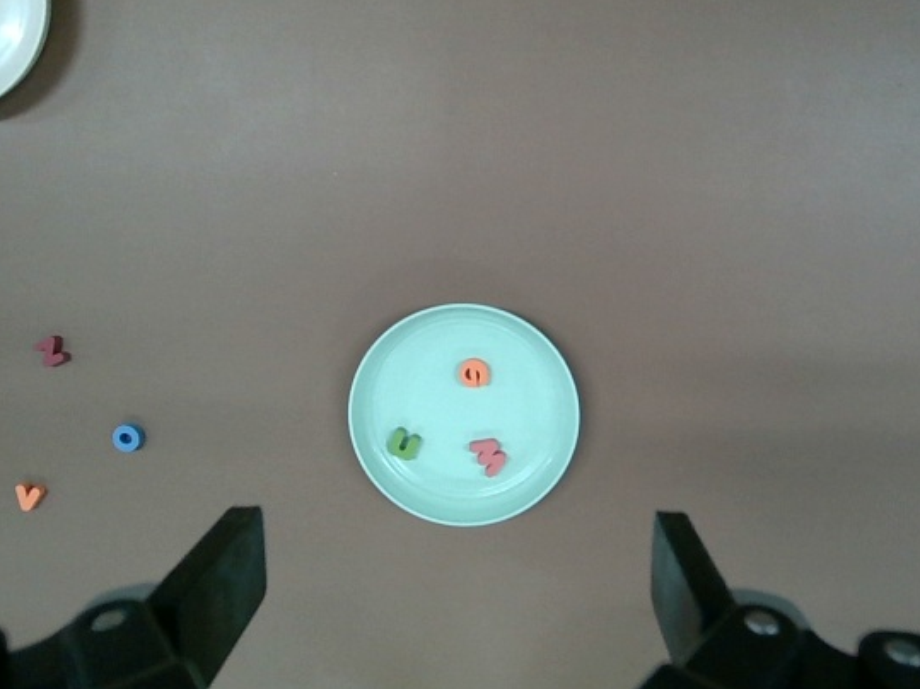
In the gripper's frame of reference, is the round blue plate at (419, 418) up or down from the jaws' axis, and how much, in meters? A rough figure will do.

down by 0.11 m

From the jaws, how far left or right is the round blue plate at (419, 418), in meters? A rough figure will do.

left by 0.06 m

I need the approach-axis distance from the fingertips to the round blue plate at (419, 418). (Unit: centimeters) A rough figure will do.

42 cm

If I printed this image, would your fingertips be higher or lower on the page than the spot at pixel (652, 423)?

lower

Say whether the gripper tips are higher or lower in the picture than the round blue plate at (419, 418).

lower

